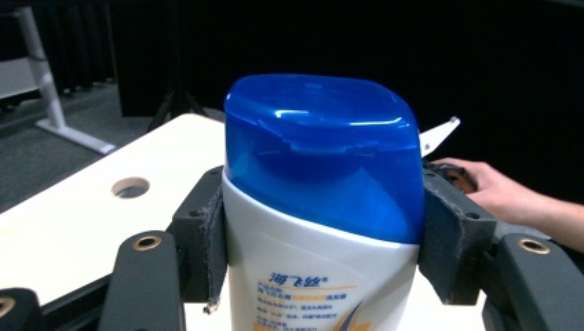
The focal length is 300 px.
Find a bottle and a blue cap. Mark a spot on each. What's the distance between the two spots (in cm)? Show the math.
Bottle: at (322, 186), depth ≈ 6.8 cm
Blue cap: at (322, 139), depth ≈ 6.5 cm
Difference in the image plane ≈ 1.0 cm
Depth difference = 6.8 − 6.5 = 0.3 cm
Total distance = √(difference in the image plane² + depth difference²) = √(1.0² + 0.3²) = 1.0 cm
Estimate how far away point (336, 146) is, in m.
0.065
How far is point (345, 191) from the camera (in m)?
0.068
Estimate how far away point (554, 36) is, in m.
0.683
